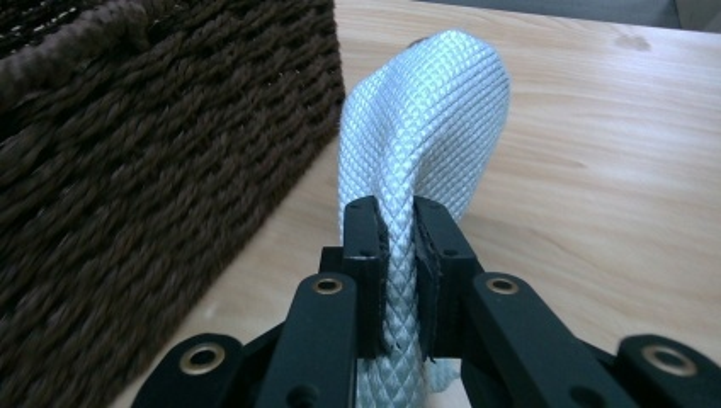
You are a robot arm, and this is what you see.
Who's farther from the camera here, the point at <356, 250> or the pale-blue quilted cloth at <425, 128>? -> the pale-blue quilted cloth at <425, 128>
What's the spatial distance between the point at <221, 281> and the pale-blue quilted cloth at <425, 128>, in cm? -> 13.9 centimetres
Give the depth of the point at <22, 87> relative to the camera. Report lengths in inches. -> 3.9 inches
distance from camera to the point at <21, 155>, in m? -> 0.102 metres
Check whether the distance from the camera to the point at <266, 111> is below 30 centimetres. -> yes
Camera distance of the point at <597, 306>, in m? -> 0.169 metres
